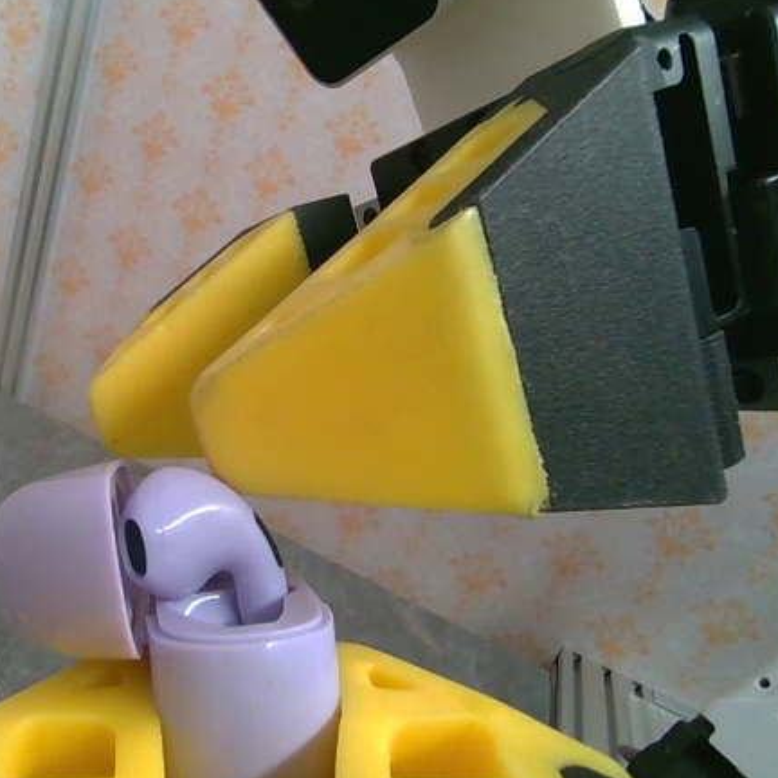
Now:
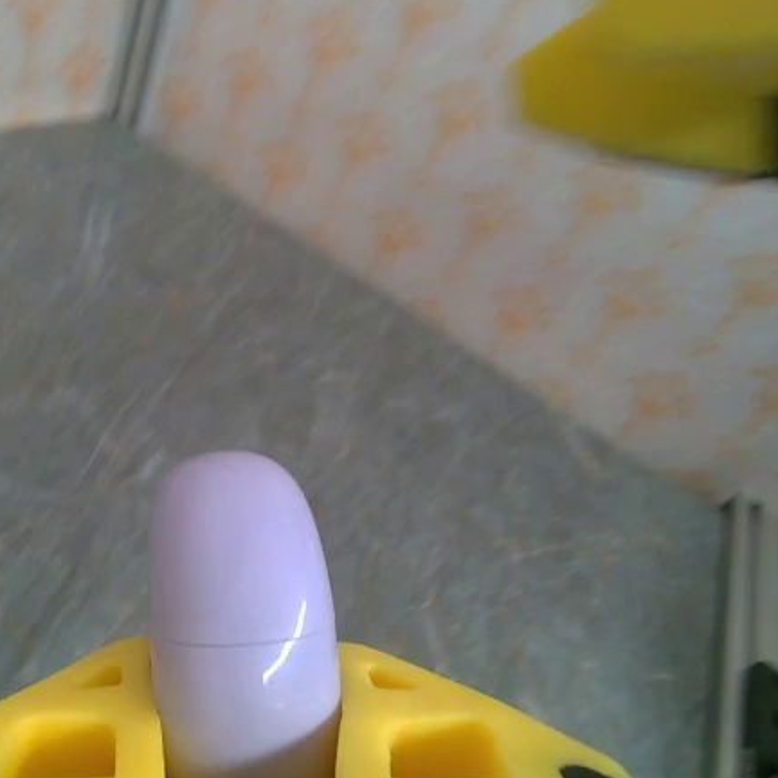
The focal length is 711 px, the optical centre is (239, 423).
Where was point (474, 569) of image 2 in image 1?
hidden
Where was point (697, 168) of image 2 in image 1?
moved
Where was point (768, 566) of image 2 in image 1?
[590, 710]
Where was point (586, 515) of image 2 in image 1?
hidden
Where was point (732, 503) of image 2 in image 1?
[558, 658]
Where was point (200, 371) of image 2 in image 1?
hidden
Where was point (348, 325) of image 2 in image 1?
hidden
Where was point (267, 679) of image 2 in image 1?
moved
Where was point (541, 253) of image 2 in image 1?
hidden
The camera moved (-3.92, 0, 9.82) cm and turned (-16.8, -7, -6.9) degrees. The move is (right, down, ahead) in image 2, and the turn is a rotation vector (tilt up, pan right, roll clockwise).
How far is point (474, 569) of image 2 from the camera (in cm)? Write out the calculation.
Match in image 1: hidden, so can't triangulate
Depth ≈ 43.2 cm
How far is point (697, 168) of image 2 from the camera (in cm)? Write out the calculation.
Match in image 1: it moved, so can't triangulate
Depth ≈ 17.1 cm
